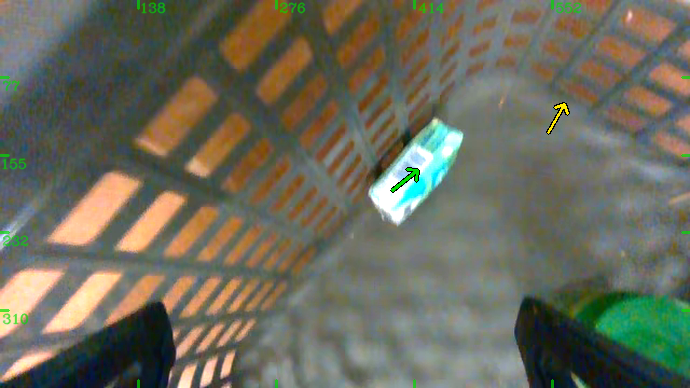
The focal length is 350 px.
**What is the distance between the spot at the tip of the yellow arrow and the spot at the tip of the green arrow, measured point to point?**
around 14.2 cm

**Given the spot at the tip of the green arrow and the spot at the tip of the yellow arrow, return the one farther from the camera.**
the spot at the tip of the yellow arrow

